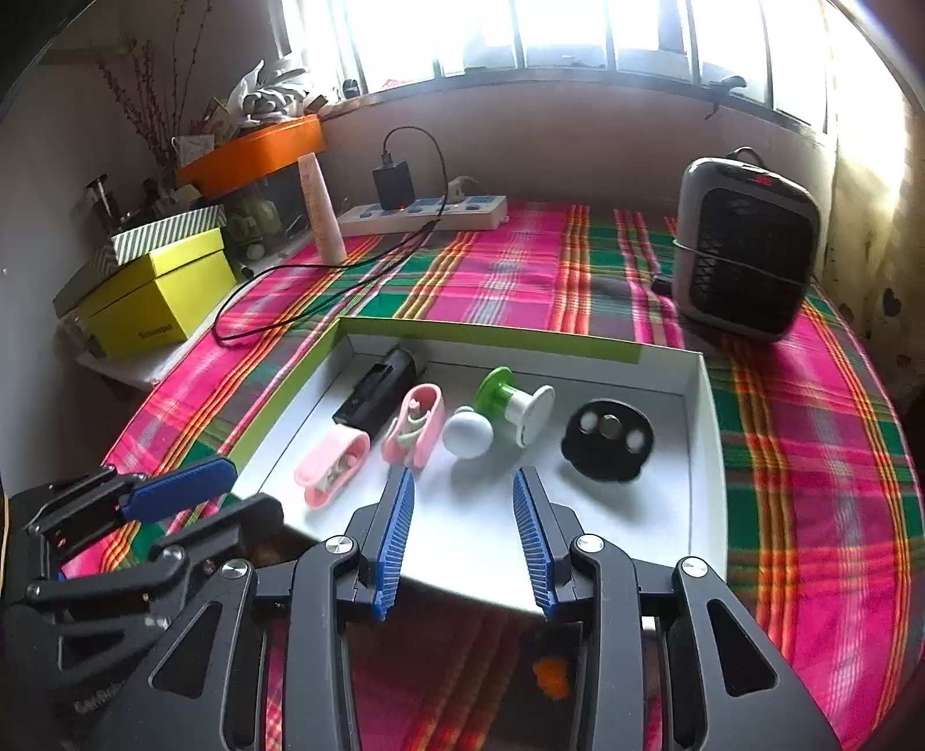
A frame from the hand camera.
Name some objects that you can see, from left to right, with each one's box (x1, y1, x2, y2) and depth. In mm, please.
orange plastic lid: [176, 114, 324, 200], 380 mm
white shallow box: [234, 318, 727, 612], 155 mm
pink plastic clip: [294, 425, 371, 509], 168 mm
white power strip: [338, 196, 507, 237], 395 mm
black power adapter: [373, 152, 416, 210], 435 mm
pink plastic clip: [383, 384, 445, 470], 184 mm
white round knob: [442, 406, 494, 459], 174 mm
green and white knob: [475, 367, 555, 448], 180 mm
black round object: [561, 399, 654, 482], 161 mm

